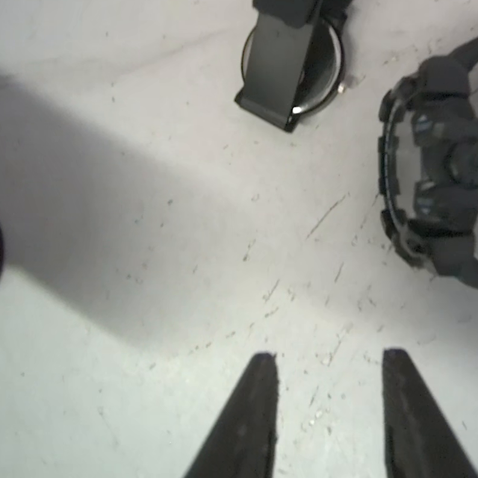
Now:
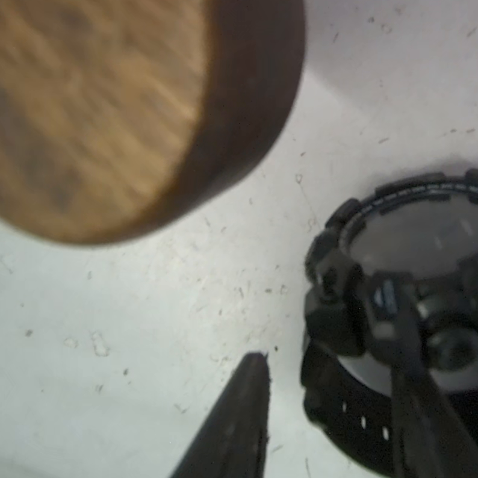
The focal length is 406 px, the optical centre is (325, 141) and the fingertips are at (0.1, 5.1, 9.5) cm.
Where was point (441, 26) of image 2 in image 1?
[174, 269]
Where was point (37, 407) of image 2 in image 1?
out of view
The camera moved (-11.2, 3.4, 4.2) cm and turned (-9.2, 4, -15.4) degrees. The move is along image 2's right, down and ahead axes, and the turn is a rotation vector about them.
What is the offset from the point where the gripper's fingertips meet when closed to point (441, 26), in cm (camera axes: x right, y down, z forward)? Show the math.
Same point in image 1: (174, 269)
Lens distortion: small
Corrected for the turn = (174, 269) rotated by (9.2, -4, 15.4) degrees = (126, 156)
Shift in x = 126 − 441 = -315 px
Pixels from centre = 126 − 325 = -199 px
Depth = (focal length × move right − pixels from centre × move ahead) / shift = (406 × (-11.2) − (-199) × 4.2) / (-315) = (-4547.2 − (-835.8)) / (-315) = -3711.4 / (-315) = 11.8 cm
Right of the camera ≈ 3.4 cm
Down from the camera ≈ -3.1 cm
From the fingertips = (right, down, depth) − fingertips = (3.4, -3.1, 11.8) − (0.1, 5.1, 9.5) = (3.3, -8.2, 2.3) cm
Would the fingertips close on that exact spot? no
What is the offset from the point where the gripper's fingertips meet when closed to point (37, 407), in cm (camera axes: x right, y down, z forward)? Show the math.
Same point in image 1: out of view, so can't triangulate
Estimated depth ≈ 13.1 cm
Right of the camera ≈ -9.3 cm
Down from the camera ≈ 8.0 cm
From the fingertips = (right, down, depth) − fingertips = (-9.3, 8.0, 13.1) − (0.1, 5.1, 9.5) = (-9.4, 2.9, 3.6) cm
Would the fingertips close on that exact spot? no
